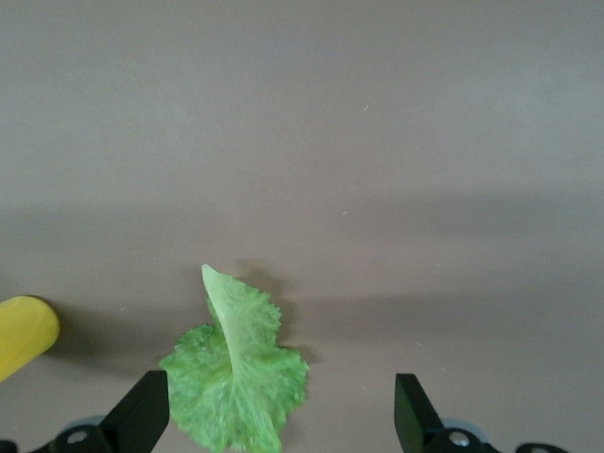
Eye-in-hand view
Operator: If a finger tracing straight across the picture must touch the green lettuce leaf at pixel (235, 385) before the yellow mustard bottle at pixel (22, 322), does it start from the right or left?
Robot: right
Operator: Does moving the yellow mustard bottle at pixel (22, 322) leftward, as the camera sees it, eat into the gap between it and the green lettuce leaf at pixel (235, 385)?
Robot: no
